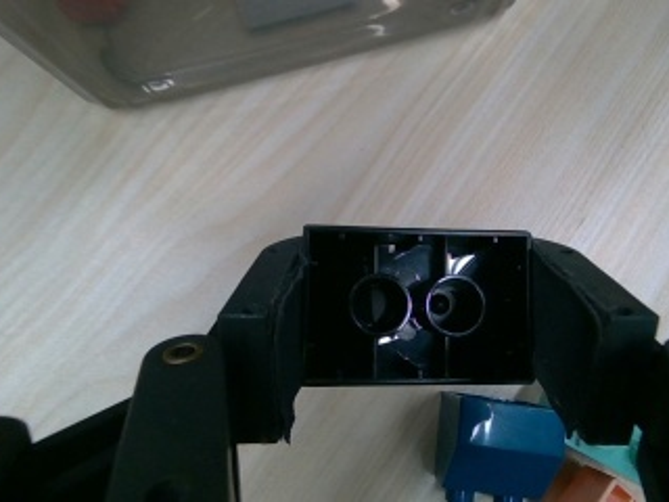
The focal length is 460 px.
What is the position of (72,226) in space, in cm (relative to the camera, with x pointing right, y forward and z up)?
(-10.0, 18.4, 0.9)

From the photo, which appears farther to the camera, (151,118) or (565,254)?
(151,118)

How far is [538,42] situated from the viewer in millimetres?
194

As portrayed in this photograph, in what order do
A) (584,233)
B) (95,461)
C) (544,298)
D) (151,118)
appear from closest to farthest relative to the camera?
1. (95,461)
2. (544,298)
3. (584,233)
4. (151,118)

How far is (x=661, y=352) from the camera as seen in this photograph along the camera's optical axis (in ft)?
0.213

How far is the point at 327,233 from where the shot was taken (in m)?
0.095

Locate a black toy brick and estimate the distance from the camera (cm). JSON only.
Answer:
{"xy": [417, 308], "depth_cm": 9.2}

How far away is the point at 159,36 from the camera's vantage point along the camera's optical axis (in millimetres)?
169

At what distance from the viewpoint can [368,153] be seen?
185 mm

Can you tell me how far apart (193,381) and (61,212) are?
15.1 centimetres

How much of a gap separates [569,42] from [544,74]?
2.1 centimetres

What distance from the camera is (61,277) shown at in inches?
7.05

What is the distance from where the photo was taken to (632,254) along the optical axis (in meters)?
0.169

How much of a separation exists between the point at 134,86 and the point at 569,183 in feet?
0.572

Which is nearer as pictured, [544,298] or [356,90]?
[544,298]

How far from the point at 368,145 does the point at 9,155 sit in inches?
5.63

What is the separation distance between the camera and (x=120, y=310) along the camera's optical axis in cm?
17.5

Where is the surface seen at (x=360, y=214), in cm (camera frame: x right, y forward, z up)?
(1.1, 17.9, 1.4)
